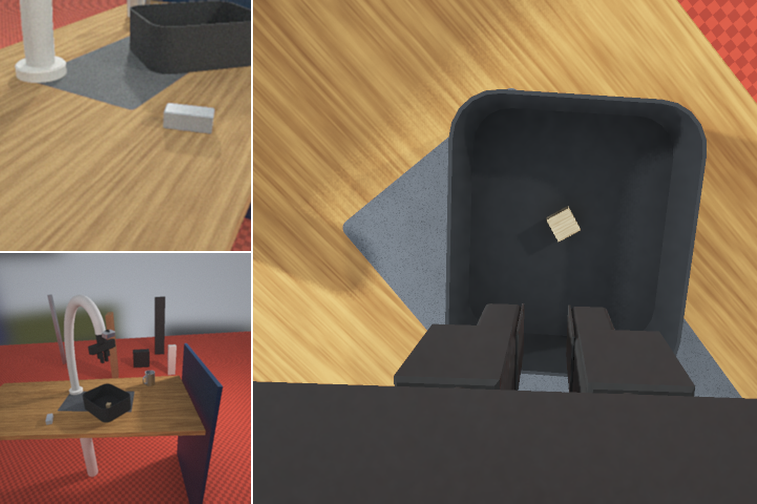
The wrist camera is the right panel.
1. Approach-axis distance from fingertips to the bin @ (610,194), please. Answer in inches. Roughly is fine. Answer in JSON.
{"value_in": 11}
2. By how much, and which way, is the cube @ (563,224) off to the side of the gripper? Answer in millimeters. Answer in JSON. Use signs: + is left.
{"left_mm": -14}
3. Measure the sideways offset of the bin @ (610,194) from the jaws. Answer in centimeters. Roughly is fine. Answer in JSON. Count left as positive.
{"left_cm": -6}
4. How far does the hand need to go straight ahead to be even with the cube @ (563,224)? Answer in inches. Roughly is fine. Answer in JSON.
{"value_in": 10}
